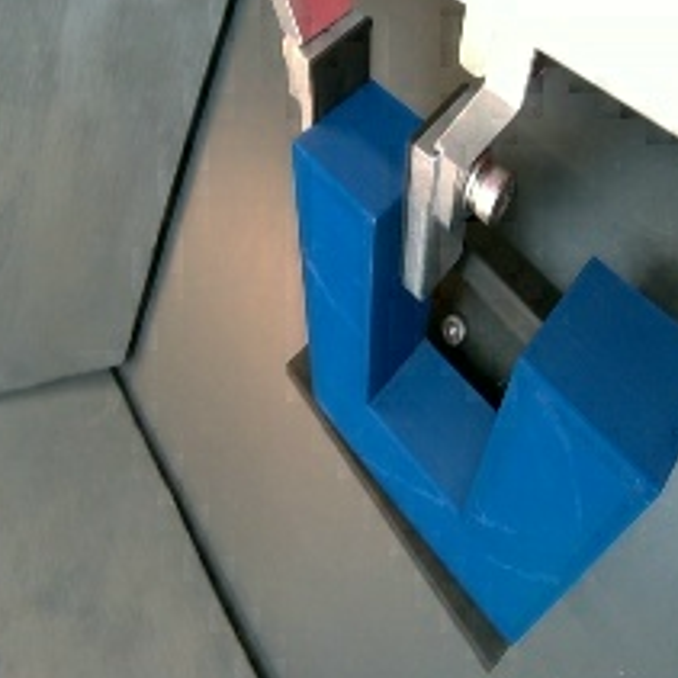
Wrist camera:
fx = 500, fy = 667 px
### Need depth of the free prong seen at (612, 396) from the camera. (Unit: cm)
~9.5 cm

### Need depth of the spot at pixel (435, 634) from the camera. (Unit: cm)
~22.6 cm

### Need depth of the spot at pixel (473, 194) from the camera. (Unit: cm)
~10.8 cm

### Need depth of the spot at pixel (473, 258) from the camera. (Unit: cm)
~15.3 cm

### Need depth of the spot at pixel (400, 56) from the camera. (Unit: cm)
~22.0 cm

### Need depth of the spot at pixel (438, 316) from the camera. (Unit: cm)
~20.9 cm

